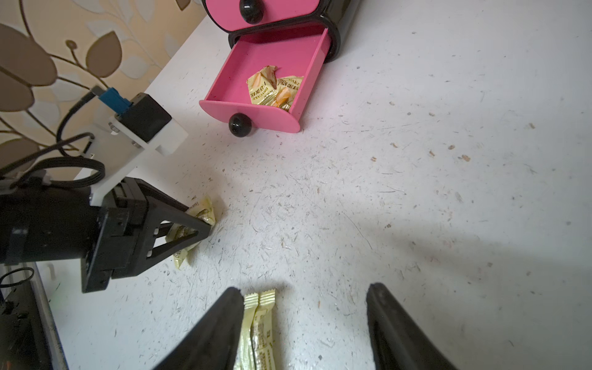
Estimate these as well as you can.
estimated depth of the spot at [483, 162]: 18.0 cm.
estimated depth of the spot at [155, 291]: 25.1 cm.
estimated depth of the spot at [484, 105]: 20.1 cm.
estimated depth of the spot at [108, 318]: 26.0 cm.
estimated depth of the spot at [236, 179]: 28.0 cm.
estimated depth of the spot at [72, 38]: 46.3 cm.
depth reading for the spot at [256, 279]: 21.0 cm.
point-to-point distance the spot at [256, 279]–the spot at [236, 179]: 12.5 cm.
